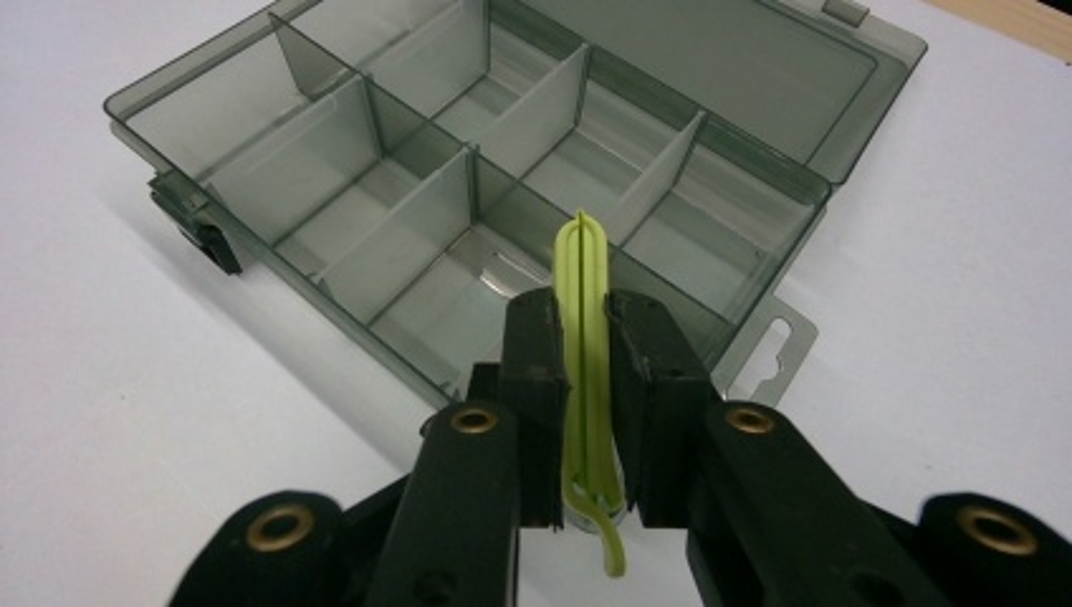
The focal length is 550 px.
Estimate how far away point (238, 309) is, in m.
0.186
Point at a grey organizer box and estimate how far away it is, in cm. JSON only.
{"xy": [380, 137], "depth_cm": 20.7}
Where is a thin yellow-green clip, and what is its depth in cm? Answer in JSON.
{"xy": [592, 499], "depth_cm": 8.6}
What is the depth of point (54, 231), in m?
0.195
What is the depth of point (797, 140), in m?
0.233
